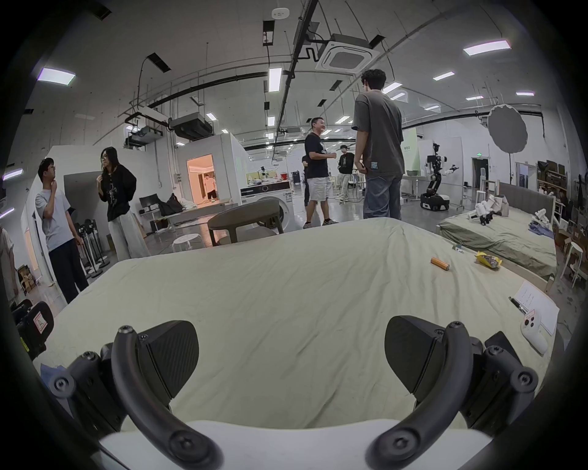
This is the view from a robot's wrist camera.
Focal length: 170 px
Estimate the distance from the camera to the spot at 170,166. Answer in metres. 5.14 m
Report the depth value at the spot at 419,256. Answer in metres. 0.53 m
What's the distance from my viewpoint to the spot at 202,128 (metres)? 4.78 m
Camera distance of the spot at 344,313 (metres)? 0.37 m
